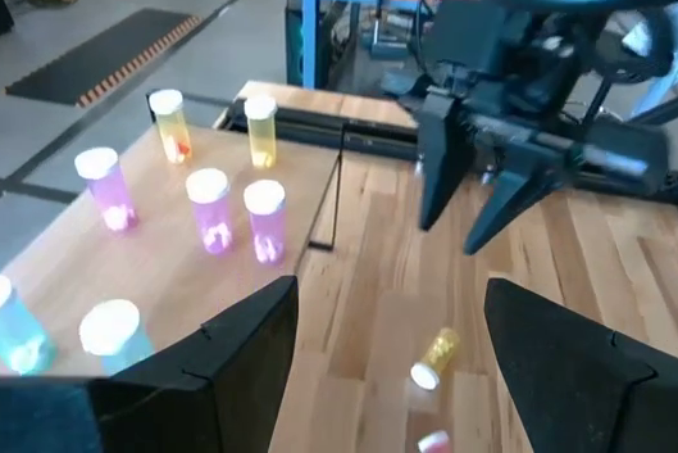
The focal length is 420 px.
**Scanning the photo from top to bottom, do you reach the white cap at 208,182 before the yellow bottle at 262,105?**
No.

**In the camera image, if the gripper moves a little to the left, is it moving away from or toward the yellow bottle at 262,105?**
Toward.

